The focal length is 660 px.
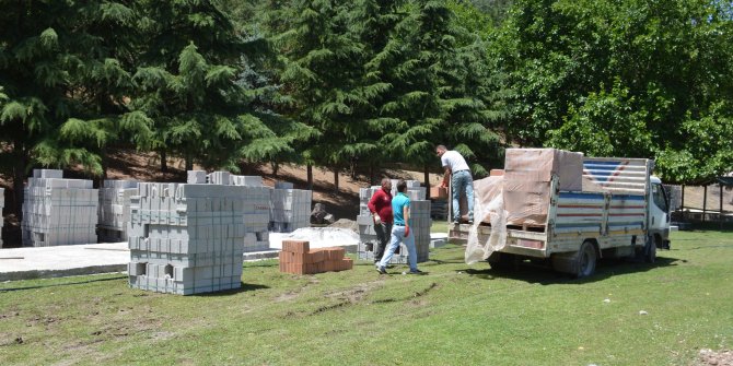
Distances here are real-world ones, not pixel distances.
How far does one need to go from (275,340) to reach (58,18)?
16.9m

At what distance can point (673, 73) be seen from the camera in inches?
1297

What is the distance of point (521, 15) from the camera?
36781 mm

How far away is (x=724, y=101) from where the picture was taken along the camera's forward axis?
106 ft

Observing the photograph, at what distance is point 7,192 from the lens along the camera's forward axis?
79.9 ft

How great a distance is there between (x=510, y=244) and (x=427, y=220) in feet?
10.9

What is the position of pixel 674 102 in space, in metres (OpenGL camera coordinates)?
(14.96, 3.93, -32.03)

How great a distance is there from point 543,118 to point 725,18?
10.1m

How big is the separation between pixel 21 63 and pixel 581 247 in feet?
56.6

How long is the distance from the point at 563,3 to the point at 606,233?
924 inches

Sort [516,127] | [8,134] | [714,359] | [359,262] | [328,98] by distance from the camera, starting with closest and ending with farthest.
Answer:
[714,359] < [359,262] < [8,134] < [328,98] < [516,127]

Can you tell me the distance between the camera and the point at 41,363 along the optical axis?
669 centimetres

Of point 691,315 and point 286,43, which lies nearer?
point 691,315

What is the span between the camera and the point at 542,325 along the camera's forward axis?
8.56 metres

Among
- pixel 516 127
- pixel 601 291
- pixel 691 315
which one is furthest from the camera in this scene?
pixel 516 127

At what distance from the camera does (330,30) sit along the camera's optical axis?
1189 inches

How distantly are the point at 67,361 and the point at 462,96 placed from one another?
30.2m

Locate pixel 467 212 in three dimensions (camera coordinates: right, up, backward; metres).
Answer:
(2.13, -0.62, -13.88)

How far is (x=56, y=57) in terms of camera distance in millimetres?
19891

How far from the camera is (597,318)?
9125mm

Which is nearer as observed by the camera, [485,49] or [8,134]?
[8,134]

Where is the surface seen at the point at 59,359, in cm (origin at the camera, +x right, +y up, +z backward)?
(-318, -184, -684)

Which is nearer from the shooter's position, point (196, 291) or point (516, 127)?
point (196, 291)
